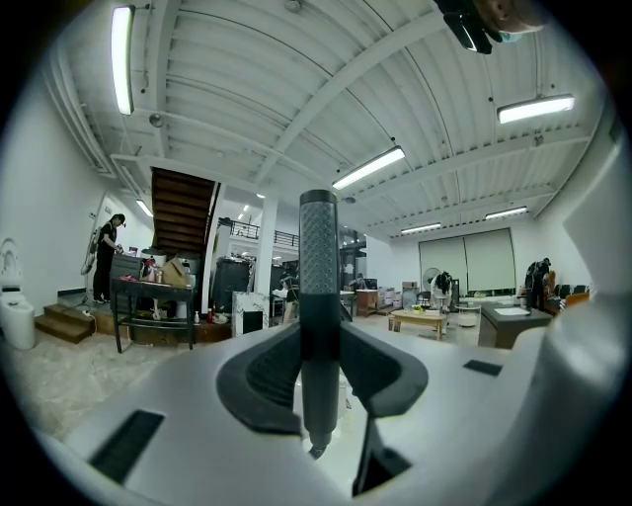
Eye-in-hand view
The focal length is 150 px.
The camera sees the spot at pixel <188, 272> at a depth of 2297 mm.
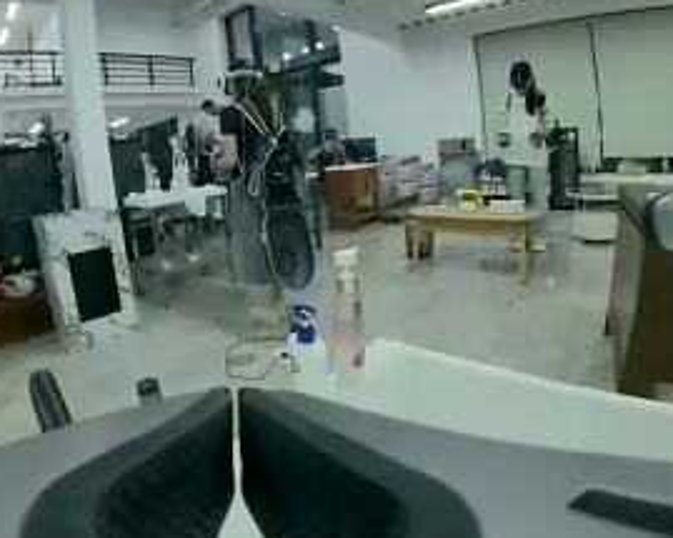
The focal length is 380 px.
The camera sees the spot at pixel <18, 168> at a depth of 1833 mm.
